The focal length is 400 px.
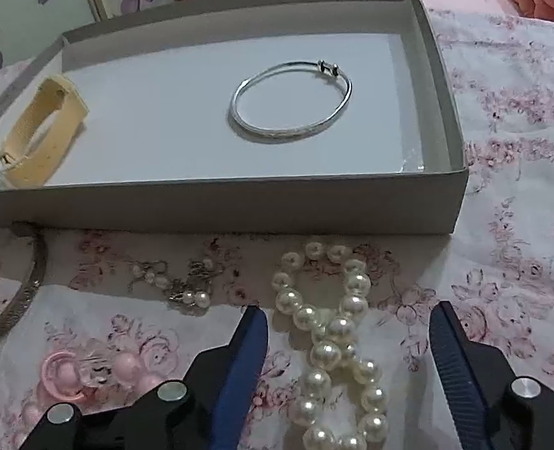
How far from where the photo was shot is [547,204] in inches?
5.62

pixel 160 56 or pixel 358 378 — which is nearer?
pixel 358 378

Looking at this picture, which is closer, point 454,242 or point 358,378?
point 358,378

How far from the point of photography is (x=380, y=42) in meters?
0.245

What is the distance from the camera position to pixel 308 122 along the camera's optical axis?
201 mm

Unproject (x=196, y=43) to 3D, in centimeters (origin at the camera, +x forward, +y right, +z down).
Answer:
(28.9, -6.9, -14.2)

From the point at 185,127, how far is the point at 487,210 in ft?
0.540

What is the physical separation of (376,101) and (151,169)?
0.126 m

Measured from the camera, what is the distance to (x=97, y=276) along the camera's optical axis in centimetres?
16.6

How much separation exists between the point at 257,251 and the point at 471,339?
87mm

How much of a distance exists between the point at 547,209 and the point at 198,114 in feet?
0.629

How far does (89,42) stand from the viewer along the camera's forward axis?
31.2cm

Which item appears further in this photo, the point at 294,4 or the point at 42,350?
the point at 294,4

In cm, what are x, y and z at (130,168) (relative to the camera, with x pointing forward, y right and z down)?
(20.6, -8.1, -3.0)

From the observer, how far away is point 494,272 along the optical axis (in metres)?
0.130

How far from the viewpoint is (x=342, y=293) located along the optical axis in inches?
5.48

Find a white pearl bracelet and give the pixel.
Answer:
(327, 353)

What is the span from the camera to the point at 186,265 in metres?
0.161
